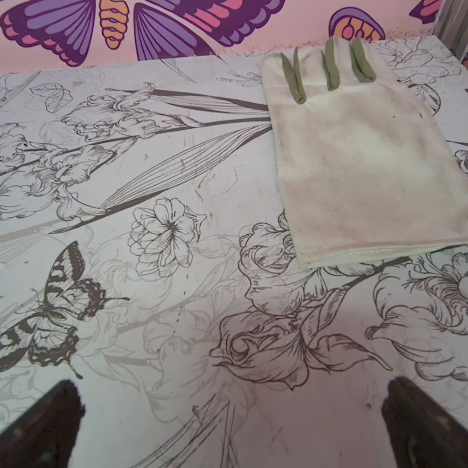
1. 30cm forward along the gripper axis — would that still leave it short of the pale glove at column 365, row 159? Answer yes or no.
no
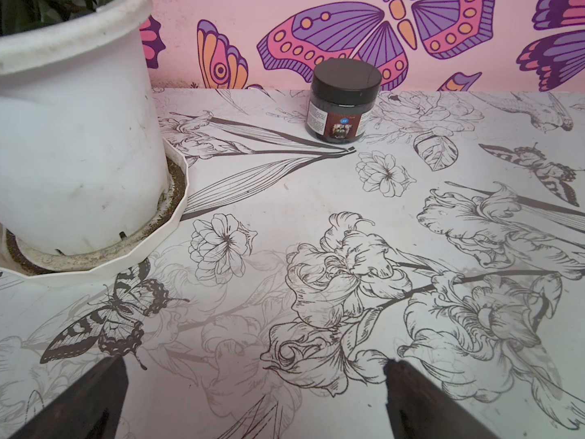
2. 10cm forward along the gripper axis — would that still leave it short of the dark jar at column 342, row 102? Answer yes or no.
yes
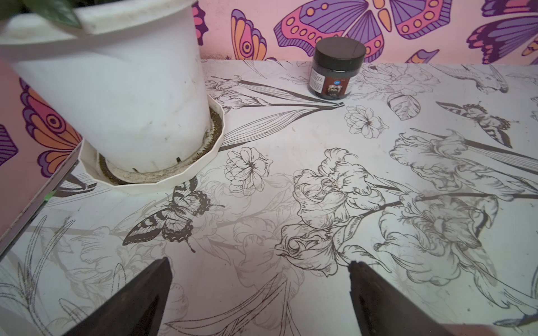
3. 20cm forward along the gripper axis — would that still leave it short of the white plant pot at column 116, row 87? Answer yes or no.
no
